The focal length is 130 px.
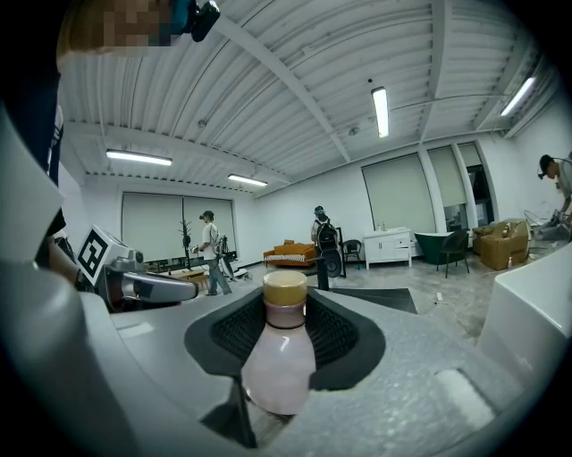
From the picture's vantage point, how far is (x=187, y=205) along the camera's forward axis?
11.414 feet

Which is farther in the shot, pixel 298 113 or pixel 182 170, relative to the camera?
pixel 182 170

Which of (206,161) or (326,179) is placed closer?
(206,161)

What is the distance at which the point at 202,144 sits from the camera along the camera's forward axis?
200.7cm

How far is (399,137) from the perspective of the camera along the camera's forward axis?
2.205 metres

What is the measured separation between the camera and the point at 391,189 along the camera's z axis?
8.993ft

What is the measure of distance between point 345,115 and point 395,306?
2593mm

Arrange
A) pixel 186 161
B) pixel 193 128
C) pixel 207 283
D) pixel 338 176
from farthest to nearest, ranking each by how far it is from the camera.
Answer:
1. pixel 338 176
2. pixel 207 283
3. pixel 186 161
4. pixel 193 128

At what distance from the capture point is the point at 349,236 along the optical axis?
3347mm

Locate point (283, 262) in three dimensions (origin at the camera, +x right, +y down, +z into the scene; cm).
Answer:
(-8.9, 114.3, 397.5)

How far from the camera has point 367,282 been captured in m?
2.040

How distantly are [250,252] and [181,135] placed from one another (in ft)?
13.492

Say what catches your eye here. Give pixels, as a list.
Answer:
- bottle (279, 358)

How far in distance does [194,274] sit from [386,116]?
14.621 ft

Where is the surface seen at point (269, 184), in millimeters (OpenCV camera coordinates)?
(-615, -1456, 4686)

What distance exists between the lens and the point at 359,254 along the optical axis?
3086 mm

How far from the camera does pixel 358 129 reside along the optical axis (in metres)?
1.715

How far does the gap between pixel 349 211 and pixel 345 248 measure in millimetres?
962
